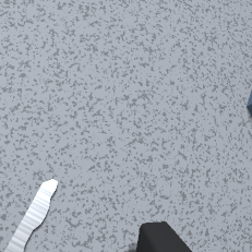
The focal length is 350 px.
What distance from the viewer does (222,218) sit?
0.139 metres

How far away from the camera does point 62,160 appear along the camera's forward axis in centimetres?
12.6

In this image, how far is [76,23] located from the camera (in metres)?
0.140

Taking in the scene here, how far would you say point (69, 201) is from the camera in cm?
12.3

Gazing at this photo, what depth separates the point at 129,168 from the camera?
132 millimetres

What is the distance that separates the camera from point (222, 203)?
0.459ft

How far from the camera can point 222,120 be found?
14.8 centimetres

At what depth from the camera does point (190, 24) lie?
0.155 metres

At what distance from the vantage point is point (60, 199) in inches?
4.83
